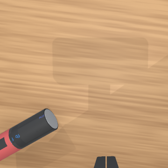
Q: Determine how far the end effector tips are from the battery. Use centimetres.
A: 6.8 cm
